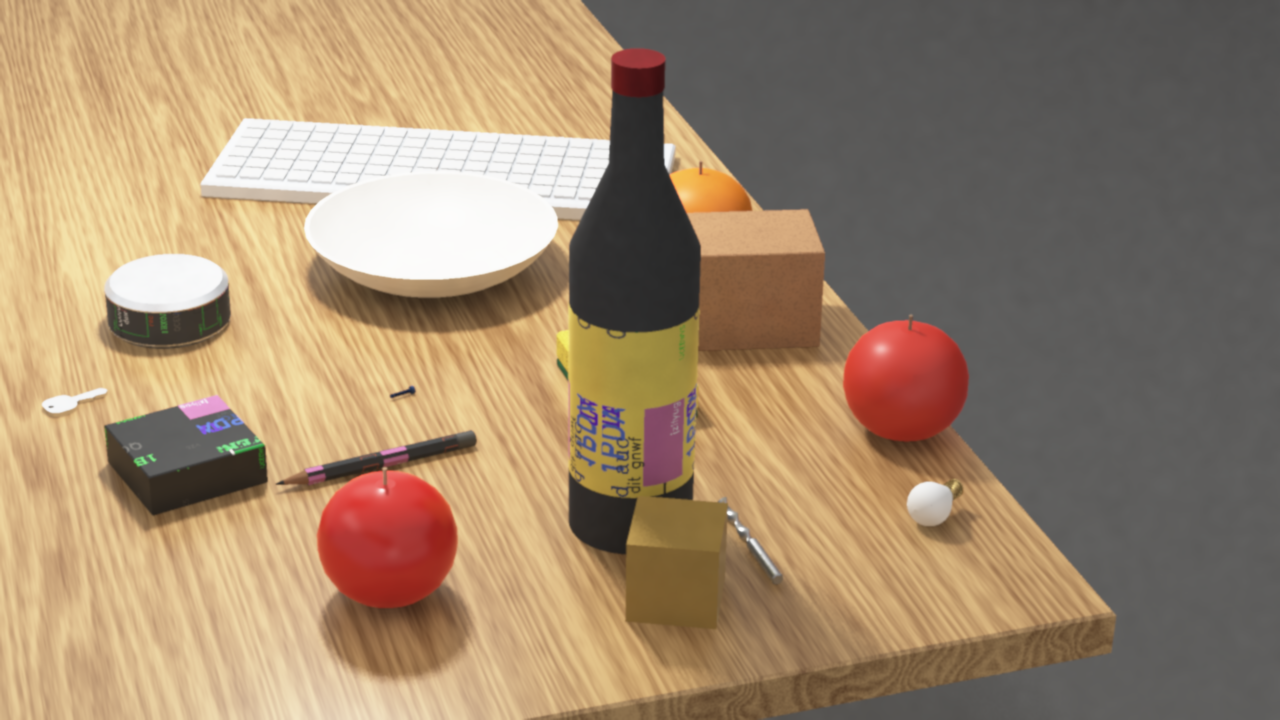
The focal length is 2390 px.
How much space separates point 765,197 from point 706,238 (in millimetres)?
1994

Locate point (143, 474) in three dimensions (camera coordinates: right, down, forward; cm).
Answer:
(-30.1, 6.9, 145.0)

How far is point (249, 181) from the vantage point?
6.093ft

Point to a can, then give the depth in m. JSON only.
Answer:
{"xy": [167, 301], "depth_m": 1.630}

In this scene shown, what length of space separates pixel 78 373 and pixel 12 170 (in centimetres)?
35.3

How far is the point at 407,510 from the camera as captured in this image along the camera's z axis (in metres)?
1.338

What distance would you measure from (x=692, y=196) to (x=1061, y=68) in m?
2.522

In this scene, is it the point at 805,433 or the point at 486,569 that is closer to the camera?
the point at 486,569

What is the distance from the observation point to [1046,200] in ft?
11.913

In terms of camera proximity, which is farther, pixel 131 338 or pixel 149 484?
pixel 131 338

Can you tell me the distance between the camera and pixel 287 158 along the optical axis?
1890mm

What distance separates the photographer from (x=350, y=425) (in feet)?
5.105

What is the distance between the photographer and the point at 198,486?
4.803 feet

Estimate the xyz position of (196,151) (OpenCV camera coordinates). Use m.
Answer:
(-0.360, -0.169, 1.941)

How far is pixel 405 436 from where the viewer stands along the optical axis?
154.5 centimetres

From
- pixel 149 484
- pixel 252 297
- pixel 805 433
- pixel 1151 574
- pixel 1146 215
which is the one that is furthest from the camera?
pixel 1146 215

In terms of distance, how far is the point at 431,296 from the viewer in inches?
66.60

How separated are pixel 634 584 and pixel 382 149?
661 mm
